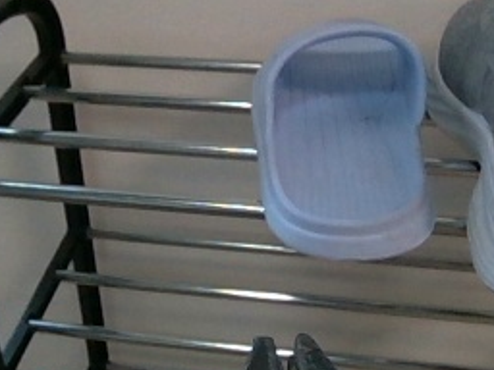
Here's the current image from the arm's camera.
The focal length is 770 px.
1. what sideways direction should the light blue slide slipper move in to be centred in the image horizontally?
Left.
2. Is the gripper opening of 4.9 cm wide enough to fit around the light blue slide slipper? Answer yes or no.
No.
